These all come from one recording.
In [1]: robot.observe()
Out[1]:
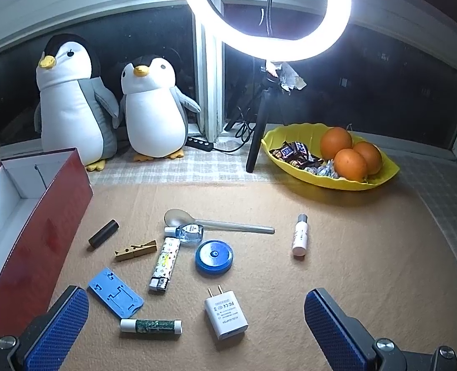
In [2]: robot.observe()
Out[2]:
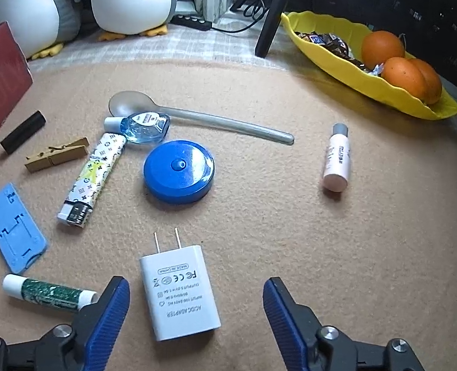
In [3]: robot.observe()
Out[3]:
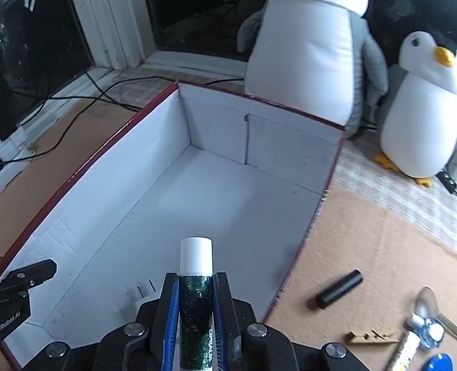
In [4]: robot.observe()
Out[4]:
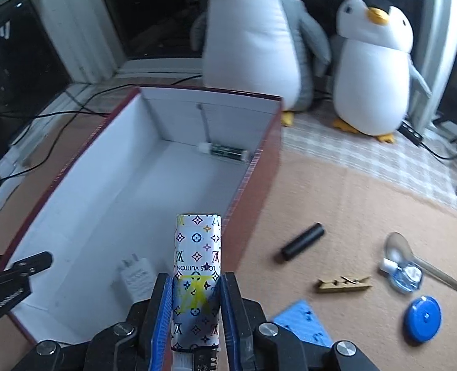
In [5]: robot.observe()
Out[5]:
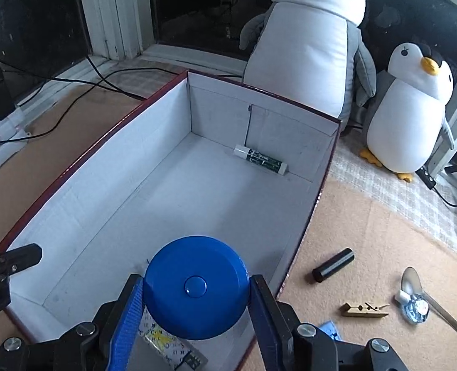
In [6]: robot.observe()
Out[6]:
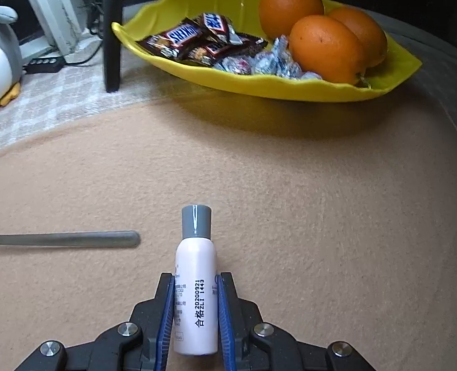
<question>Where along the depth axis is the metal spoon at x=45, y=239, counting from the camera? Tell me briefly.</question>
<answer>Maybe 14.3 cm.</answer>
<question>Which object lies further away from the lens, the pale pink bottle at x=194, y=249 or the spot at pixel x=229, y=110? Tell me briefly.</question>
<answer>I'd go with the spot at pixel x=229, y=110.</answer>
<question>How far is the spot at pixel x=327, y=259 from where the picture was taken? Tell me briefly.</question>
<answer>It's 15.3 cm away.</answer>
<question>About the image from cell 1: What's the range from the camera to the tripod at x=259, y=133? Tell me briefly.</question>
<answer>Roughly 48.3 cm from the viewpoint.</answer>
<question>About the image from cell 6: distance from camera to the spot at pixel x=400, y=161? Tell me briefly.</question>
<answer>I'd say 19.7 cm.</answer>
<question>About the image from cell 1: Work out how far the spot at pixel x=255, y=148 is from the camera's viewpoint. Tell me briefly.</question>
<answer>Approximately 49.0 cm.</answer>
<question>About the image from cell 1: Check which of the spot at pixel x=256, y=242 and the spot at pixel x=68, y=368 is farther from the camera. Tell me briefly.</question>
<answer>The spot at pixel x=256, y=242 is the farther one.</answer>
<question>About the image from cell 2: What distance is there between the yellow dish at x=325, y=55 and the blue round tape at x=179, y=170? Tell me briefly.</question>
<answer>~20.8 cm</answer>
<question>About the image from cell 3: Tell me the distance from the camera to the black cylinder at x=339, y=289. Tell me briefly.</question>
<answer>21.5 cm.</answer>
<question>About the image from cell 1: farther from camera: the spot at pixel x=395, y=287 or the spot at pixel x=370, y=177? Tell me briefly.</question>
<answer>The spot at pixel x=370, y=177 is further away.</answer>
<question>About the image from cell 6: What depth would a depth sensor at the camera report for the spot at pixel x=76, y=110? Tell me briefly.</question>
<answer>Around 20.5 cm.</answer>
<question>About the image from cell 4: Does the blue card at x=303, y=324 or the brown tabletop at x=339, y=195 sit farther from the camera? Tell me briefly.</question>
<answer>Probably the brown tabletop.</answer>
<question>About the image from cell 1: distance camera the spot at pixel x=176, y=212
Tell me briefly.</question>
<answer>Somewhere near 38.8 cm.</answer>
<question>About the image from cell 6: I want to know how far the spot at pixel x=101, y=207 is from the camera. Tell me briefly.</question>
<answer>Roughly 16.0 cm from the viewpoint.</answer>
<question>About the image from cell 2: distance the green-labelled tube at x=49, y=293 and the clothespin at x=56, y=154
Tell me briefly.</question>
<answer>It comes to 11.6 cm.</answer>
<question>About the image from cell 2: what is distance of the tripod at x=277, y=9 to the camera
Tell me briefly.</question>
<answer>Roughly 26.7 cm.</answer>
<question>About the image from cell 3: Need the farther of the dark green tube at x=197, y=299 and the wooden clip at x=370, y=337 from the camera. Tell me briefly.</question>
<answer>The wooden clip is the more distant one.</answer>
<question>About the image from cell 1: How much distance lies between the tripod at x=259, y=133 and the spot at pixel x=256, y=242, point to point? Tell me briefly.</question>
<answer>Estimated: 21.7 cm.</answer>
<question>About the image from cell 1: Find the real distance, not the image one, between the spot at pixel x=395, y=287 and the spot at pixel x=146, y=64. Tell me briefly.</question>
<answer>That's roughly 56.4 cm.</answer>
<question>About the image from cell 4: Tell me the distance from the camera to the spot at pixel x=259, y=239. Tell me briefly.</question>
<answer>Maybe 27.6 cm.</answer>
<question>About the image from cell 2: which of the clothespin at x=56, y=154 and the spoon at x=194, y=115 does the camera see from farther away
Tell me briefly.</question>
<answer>The spoon, it's more distant.</answer>
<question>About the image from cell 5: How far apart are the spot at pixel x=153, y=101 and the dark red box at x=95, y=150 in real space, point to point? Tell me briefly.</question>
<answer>The distance is about 8.6 cm.</answer>
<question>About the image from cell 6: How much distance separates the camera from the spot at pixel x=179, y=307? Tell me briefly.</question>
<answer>Estimated at 9.9 cm.</answer>
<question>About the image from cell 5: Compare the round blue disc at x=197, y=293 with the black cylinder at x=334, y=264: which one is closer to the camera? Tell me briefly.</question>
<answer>The round blue disc, by the look of it.</answer>
